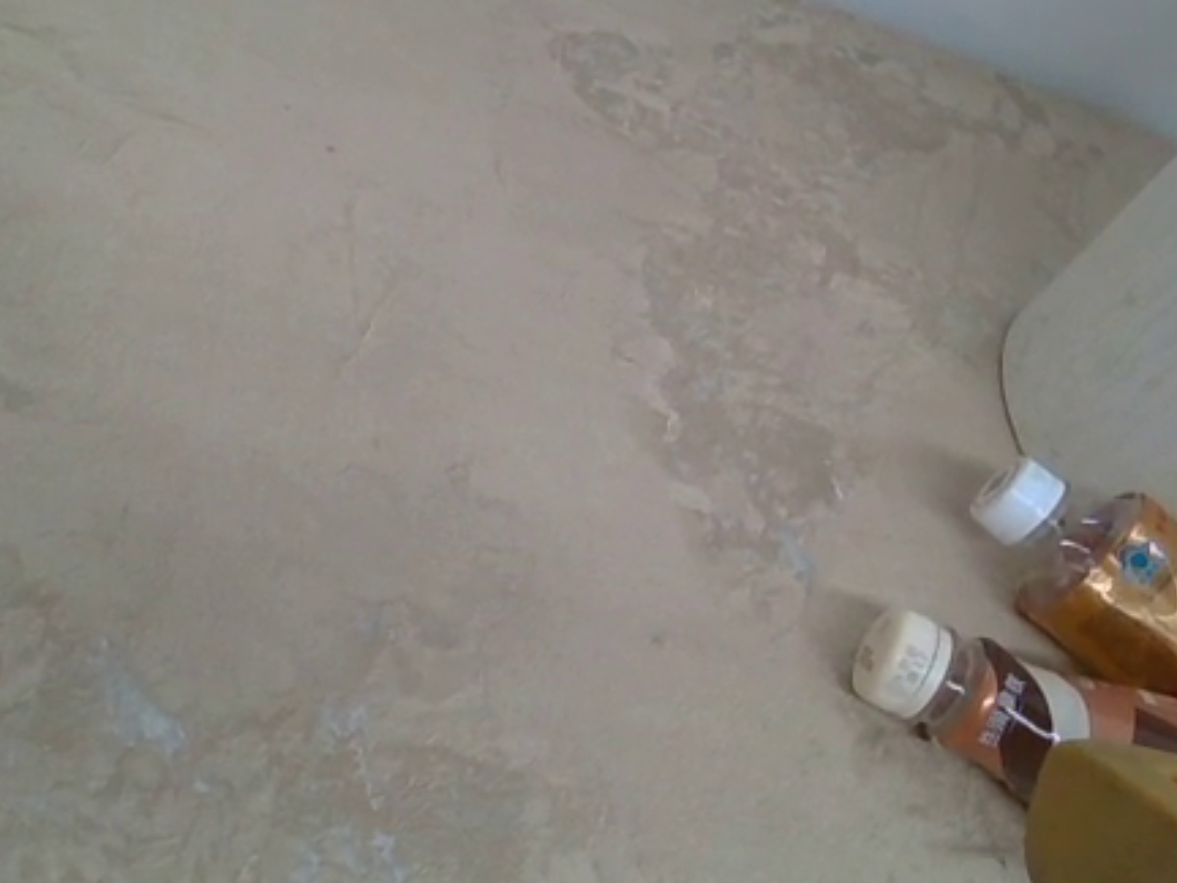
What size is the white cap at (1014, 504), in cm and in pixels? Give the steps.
Physical size ≈ 3.0 cm
Endpoints: (989, 531), (1048, 471)
Size in the image = √((1048 − 989)² + (531 − 471)²) = 84 px
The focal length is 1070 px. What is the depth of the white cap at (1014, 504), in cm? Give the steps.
Depth = focal length × physical size ÷ size in the image = 1070 × 3.0 ÷ 84 = 38.2 cm
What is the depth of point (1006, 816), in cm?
34.2
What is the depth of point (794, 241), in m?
0.481
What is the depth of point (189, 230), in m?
0.357
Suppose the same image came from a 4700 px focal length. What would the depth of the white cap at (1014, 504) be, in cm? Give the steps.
Depth = focal length × physical size ÷ size in the image = 4700 × 3.0 ÷ 84 = 167.9 cm
